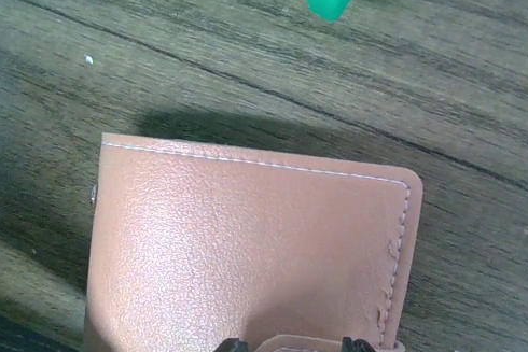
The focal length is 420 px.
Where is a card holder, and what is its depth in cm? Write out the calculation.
Pixel: (280, 252)
Edges: (88, 301), (396, 332)
Size in the image = sqrt((396 - 88)^2 + (332 - 301)^2) = 310 px
Real size: about 7.6 cm
Distance from the camera = focal length * real size / size in the image = 420 * 7.6 / 310 = 10.3 cm
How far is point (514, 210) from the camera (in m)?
0.107
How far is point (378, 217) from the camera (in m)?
0.094
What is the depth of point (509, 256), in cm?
10.9
